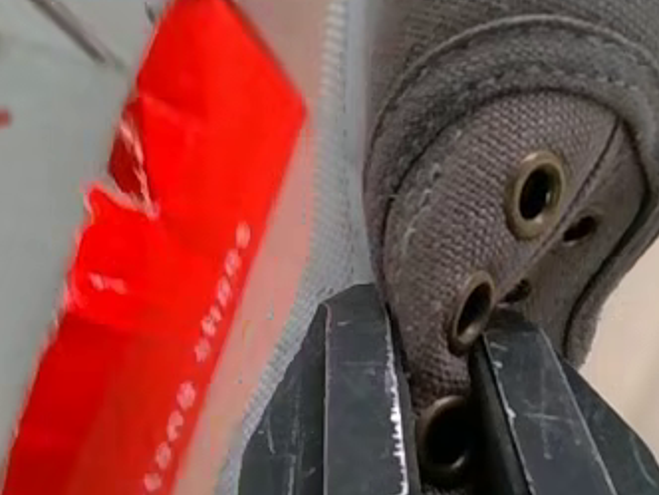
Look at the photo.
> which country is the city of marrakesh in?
marrakesh is in morocco.
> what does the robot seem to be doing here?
gripping a canvas shoe
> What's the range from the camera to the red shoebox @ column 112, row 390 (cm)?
Approximately 18.1cm.
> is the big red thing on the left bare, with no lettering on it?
no, it has pale lettering running along it.
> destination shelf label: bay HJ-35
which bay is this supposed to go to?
bay HJ-35
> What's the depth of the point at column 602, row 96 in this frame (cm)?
That's 8.6cm.
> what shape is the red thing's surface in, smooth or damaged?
torn and creased
